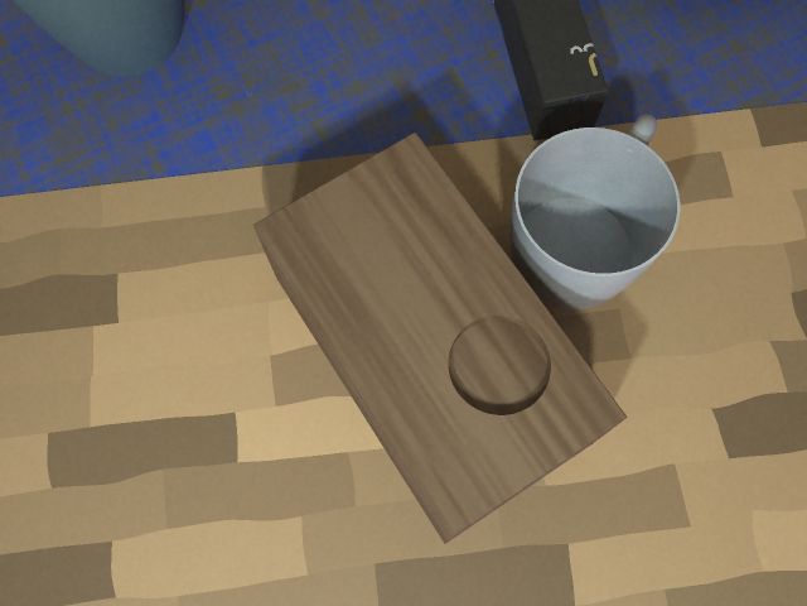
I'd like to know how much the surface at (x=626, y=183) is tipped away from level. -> Approximately 85°.
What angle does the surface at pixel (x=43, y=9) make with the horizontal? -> Approximately 82°.
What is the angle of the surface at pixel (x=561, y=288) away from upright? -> Approximately 5°.
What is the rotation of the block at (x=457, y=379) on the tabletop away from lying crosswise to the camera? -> Approximately 57°.
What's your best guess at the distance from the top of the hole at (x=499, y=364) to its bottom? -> Approximately 0.007 m.
